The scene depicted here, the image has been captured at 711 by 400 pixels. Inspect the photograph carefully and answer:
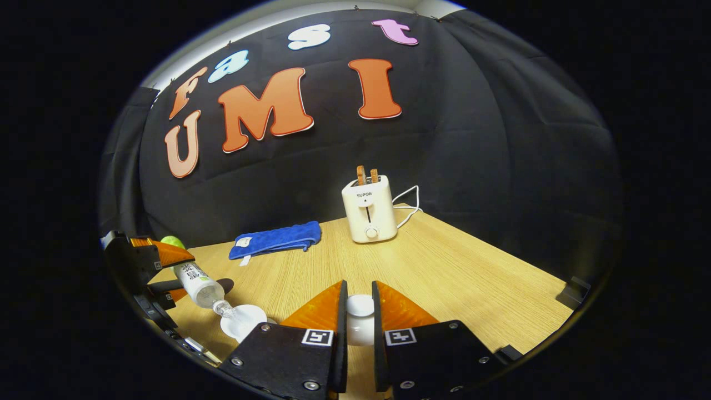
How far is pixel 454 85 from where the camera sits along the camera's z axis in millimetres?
469

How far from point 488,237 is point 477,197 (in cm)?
19.2

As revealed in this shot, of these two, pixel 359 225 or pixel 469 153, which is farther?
pixel 469 153

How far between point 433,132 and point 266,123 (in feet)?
2.139

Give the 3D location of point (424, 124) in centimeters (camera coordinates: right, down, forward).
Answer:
(27.0, -36.3, 60.9)

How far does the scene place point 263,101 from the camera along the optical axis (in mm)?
494

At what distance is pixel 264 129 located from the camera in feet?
1.758

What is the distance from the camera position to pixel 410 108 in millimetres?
579

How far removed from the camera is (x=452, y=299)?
19.6 centimetres

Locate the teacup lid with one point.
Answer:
(359, 306)

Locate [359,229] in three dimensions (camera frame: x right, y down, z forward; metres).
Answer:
(0.007, 0.072, 0.450)

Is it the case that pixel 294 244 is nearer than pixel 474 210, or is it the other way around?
pixel 294 244

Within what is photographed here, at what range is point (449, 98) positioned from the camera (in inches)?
20.21

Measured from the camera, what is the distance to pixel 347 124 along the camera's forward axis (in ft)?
1.904

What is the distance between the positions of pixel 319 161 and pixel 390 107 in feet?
1.166

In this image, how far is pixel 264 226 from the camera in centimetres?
66.3

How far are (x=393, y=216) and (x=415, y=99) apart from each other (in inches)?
21.33

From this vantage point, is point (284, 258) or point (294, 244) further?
point (294, 244)
